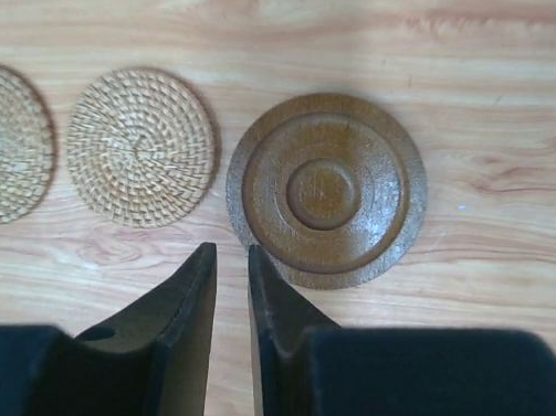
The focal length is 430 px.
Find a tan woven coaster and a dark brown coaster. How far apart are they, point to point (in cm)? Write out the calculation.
Tan woven coaster: pixel (140, 149), depth ≈ 26.1 cm
Dark brown coaster: pixel (327, 188), depth ≈ 23.8 cm
Offset across the image ≈ 11.2 cm
Depth offset = 26.1 - 23.8 = 2.3 cm
Distance = √(offset across the image² + depth offset²) = √(11.2² + 2.3²) = 11.4 cm
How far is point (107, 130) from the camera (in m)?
0.264
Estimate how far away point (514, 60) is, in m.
0.216
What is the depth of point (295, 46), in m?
0.239
